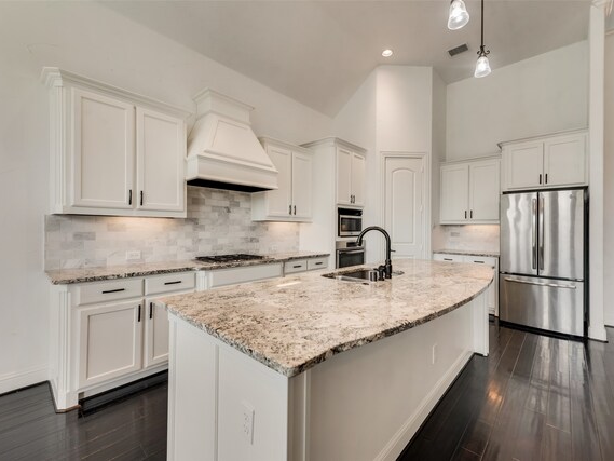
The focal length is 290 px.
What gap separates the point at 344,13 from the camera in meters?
3.52

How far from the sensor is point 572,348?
9.64 ft

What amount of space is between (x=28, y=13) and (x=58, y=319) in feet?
7.90

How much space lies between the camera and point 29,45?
243 centimetres

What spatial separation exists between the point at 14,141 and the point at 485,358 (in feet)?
14.6

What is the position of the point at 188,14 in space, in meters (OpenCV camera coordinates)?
(-1.21, -2.21, 3.03)

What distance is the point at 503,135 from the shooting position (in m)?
4.45

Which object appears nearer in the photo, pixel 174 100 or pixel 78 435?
pixel 78 435

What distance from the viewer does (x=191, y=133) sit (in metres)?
3.29

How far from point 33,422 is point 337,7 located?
4700 mm

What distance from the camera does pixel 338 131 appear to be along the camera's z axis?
198 inches

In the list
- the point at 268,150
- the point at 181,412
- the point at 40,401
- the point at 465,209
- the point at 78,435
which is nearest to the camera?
the point at 181,412

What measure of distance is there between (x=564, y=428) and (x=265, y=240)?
11.1 feet

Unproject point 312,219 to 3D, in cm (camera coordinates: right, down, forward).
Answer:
(9, -16, 429)

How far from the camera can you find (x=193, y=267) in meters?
2.68

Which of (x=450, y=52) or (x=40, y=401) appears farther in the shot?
(x=450, y=52)

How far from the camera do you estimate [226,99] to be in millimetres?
3256

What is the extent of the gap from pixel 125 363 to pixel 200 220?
1.57 m

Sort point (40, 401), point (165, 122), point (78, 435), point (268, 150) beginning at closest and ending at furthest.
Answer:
1. point (78, 435)
2. point (40, 401)
3. point (165, 122)
4. point (268, 150)

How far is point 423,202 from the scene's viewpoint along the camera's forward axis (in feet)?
14.7

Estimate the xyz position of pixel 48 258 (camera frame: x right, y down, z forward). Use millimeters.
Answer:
(-2100, 229, 2462)

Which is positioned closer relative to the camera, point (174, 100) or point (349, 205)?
point (174, 100)

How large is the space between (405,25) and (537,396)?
426cm
